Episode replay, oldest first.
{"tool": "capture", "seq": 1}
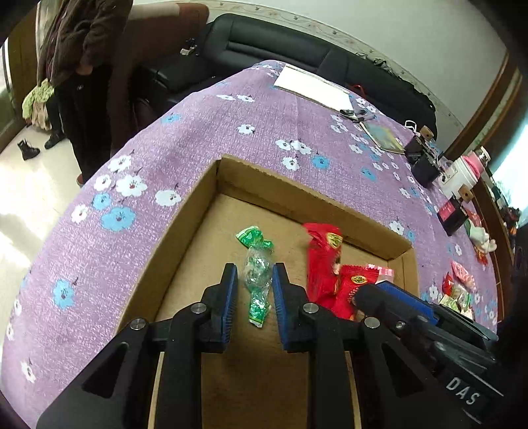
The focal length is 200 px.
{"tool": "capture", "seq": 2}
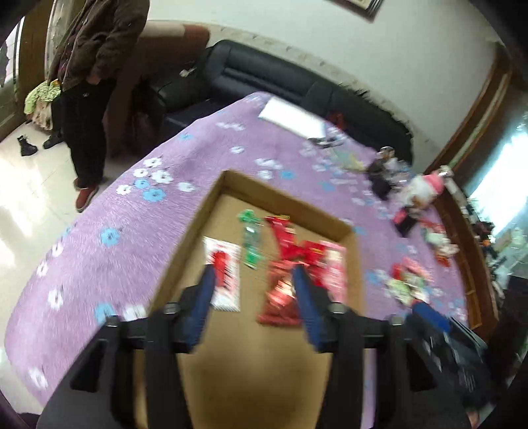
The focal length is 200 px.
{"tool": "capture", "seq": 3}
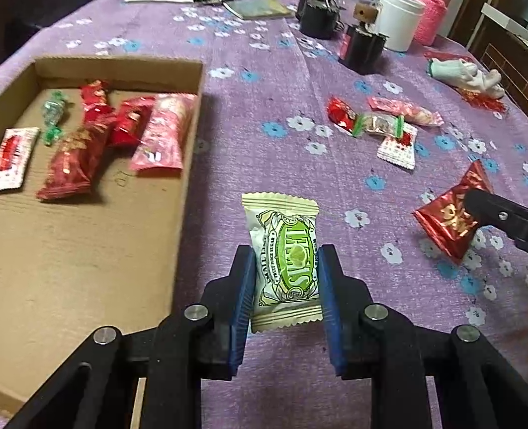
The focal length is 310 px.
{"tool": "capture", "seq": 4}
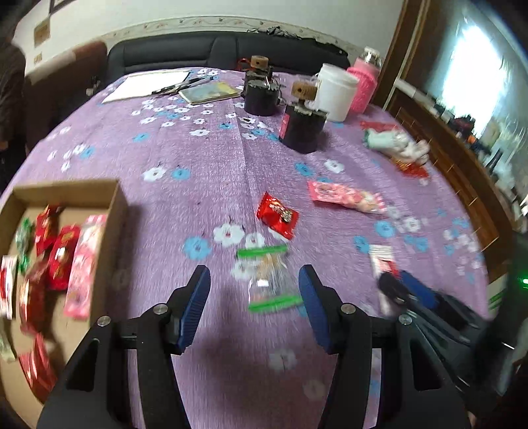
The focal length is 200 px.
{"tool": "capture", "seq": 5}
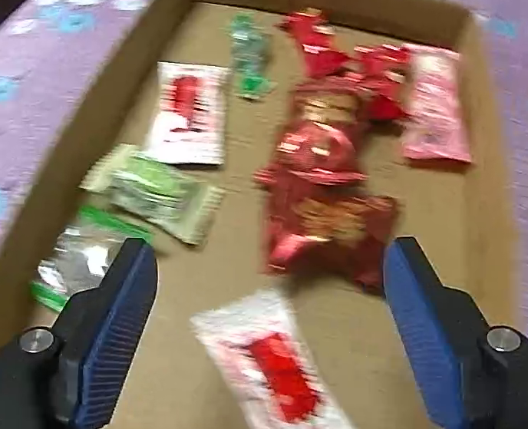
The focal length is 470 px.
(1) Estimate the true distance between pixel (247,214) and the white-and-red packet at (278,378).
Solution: 3 inches
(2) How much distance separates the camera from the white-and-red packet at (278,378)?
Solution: 7 inches
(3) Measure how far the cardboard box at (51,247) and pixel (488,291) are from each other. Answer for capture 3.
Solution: 13 inches
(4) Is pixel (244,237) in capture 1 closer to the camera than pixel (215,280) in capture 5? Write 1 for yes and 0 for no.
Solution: 1
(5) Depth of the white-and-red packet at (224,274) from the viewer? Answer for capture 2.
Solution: 7 inches
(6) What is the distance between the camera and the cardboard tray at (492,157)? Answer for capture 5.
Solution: 8 inches
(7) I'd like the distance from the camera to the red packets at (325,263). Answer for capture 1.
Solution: 5 inches
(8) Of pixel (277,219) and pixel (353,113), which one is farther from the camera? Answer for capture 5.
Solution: pixel (353,113)
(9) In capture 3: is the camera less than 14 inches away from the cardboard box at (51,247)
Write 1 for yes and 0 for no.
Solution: 1
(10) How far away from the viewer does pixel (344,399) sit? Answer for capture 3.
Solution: 6 inches
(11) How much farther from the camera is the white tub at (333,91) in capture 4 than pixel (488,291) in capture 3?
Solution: 4 inches
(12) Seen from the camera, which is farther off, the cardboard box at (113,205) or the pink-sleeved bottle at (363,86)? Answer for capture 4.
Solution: the pink-sleeved bottle
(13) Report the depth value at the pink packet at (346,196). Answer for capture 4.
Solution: 8 inches
